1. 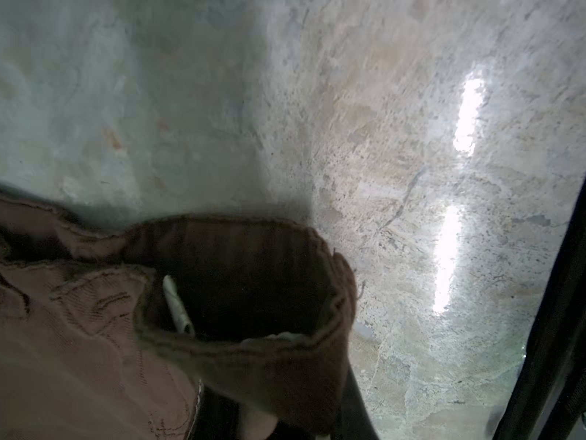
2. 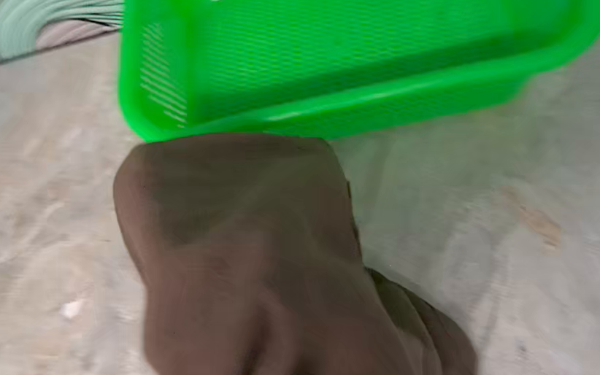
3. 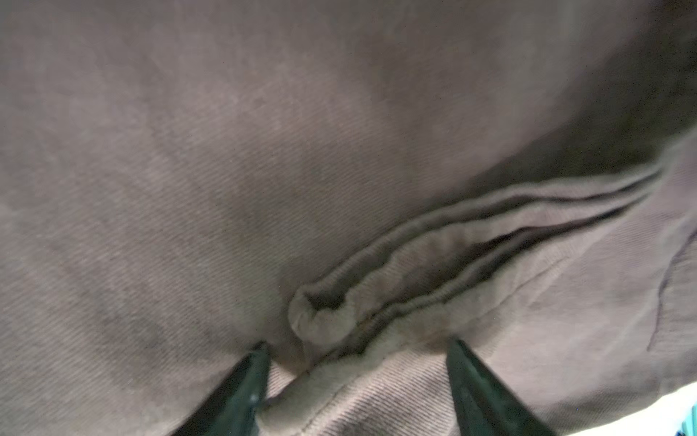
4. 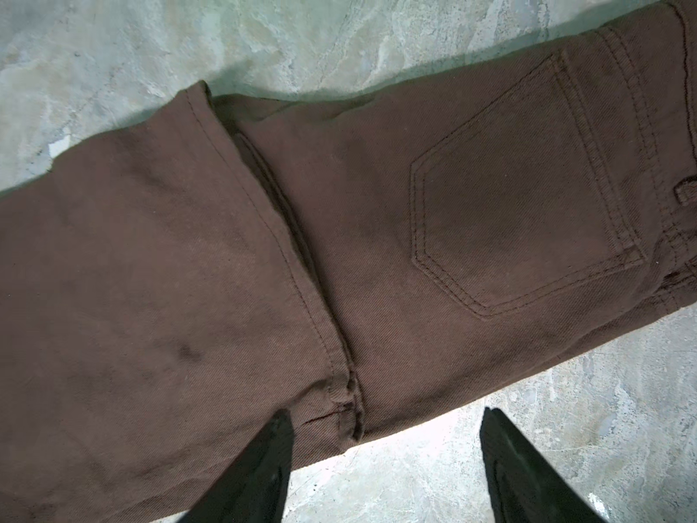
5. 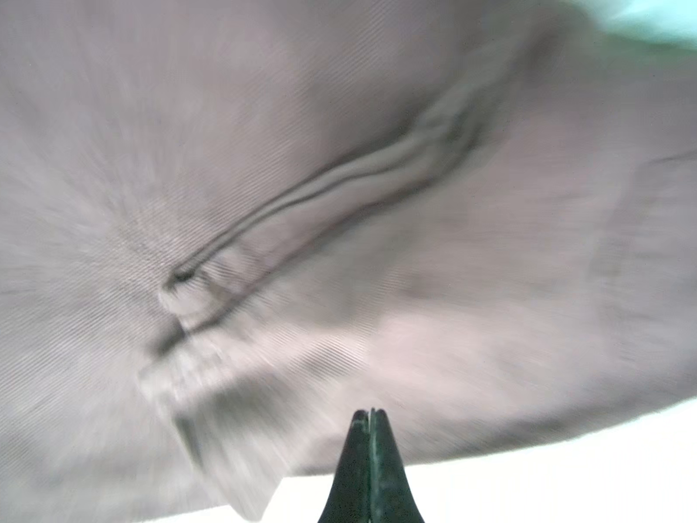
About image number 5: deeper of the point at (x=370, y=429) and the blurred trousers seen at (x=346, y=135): The blurred trousers seen at (x=346, y=135).
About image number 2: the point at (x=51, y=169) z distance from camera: 51 cm.
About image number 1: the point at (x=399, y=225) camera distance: 11 cm.
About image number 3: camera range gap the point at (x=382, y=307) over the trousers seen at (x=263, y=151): 2 cm.
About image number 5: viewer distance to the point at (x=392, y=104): 14 cm.
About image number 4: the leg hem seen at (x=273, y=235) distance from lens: 20 cm.
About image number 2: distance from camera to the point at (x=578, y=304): 38 cm.
